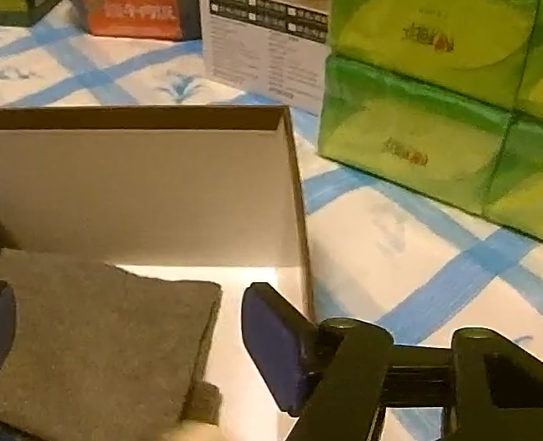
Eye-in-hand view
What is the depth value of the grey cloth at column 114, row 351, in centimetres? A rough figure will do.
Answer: 29 cm
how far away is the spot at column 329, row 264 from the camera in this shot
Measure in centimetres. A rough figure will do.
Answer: 38 cm
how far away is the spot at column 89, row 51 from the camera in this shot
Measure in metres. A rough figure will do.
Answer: 0.57 m
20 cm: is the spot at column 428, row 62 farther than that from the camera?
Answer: yes
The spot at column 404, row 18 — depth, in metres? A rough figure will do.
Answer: 0.36 m
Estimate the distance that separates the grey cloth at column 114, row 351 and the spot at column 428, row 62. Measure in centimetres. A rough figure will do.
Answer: 25 cm
